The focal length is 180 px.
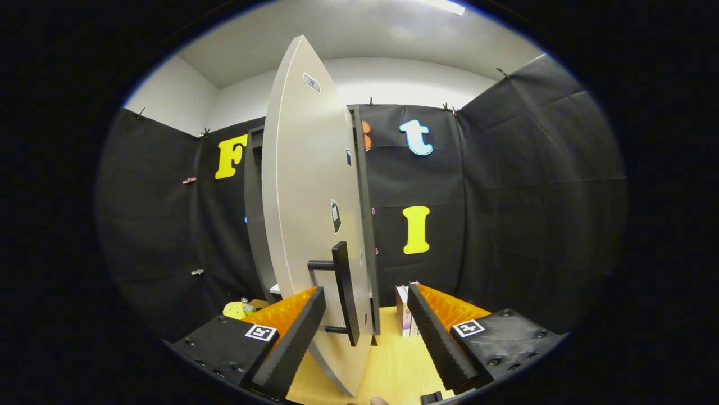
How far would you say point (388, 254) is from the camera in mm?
1010

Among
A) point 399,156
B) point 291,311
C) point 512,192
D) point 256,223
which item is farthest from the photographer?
point 399,156

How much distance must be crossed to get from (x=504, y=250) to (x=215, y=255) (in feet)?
5.728

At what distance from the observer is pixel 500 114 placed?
692mm

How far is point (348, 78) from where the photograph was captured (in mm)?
1061

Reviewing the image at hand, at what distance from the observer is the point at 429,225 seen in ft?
3.405

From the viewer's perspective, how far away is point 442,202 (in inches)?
41.33

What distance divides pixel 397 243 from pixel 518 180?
0.788 m

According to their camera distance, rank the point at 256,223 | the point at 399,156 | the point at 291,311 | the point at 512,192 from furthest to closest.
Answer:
the point at 399,156, the point at 512,192, the point at 256,223, the point at 291,311

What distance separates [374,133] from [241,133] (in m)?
0.922

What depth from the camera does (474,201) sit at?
3.372 feet

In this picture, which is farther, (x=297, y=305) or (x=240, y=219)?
(x=240, y=219)

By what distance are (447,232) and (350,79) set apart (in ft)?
4.730

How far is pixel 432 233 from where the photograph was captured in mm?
1038

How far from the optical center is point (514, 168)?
2.286 feet

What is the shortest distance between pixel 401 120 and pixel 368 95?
0.330m

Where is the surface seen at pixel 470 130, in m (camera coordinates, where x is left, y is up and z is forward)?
(-0.714, 0.616, 0.984)

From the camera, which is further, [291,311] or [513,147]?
[513,147]

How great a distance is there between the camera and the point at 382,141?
102.7cm

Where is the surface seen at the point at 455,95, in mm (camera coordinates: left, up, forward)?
(-756, 1089, 1109)

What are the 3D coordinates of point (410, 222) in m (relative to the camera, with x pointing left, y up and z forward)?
(-0.261, -0.082, 1.027)

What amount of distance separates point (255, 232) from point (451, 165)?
3.750 ft
